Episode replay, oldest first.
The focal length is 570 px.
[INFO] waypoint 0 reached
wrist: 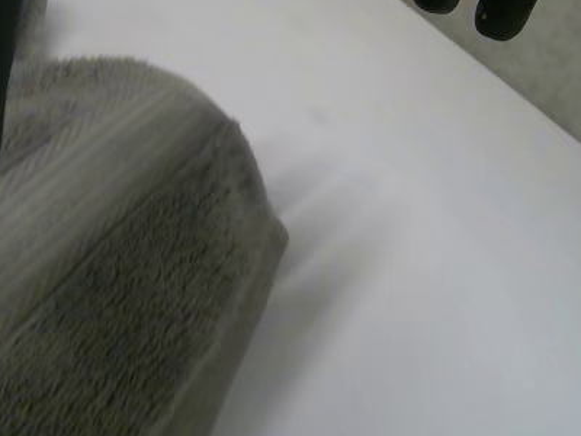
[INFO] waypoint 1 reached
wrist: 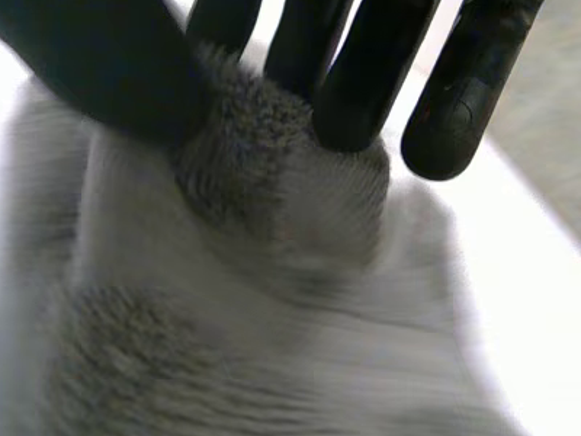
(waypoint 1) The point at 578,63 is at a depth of 72.2 cm.
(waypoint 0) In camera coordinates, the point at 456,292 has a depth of 31.8 cm.
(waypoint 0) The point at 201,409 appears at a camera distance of 19.0 cm.
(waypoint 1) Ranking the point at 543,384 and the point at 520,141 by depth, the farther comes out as the point at 520,141.
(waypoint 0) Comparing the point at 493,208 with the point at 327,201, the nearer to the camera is the point at 327,201.
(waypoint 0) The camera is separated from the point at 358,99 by 41.1 cm.
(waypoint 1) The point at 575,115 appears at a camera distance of 71.1 cm.
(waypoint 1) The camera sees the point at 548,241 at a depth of 58.5 cm.
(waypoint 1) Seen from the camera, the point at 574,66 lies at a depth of 72.5 cm.
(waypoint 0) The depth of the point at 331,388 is 23.4 cm.
